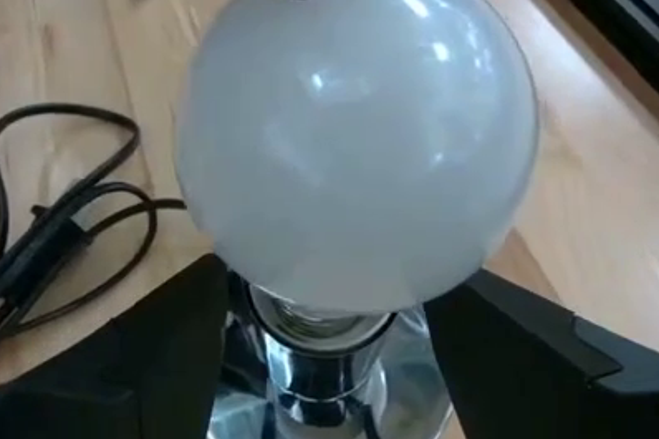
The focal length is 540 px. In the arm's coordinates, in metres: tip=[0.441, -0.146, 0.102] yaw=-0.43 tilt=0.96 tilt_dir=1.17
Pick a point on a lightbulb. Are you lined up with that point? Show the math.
Lightbulb: at (361, 126)
Going straight down, the gripper lands at: (343, 274)
Error right in the picture ≈ 0.000 m
Error up in the picture ≈ -0.002 m
Picture right, in the arm's axes = (cos(yaw), sin(yaw)) = (cos(-0.43), sin(-0.43)) = (0.909, -0.417)
Picture up, in the arm's axes = (-sin(yaw), cos(yaw)) = (0.417, 0.909)
Move = error right · picture right + error up · picture up = 0.000 · (0.909, -0.417) + (-0.002) · (0.417, 0.909) = (-0.001, -0.002) m
Target = tip + move = (0.441, -0.146) + (-0.001, -0.002) = (0.440, -0.148) m
Distance to move = √((-0.001)² + (-0.002)²) = 0.002 m
Lined up (within 0.02 m)? 0.002 < 0.02, so yes
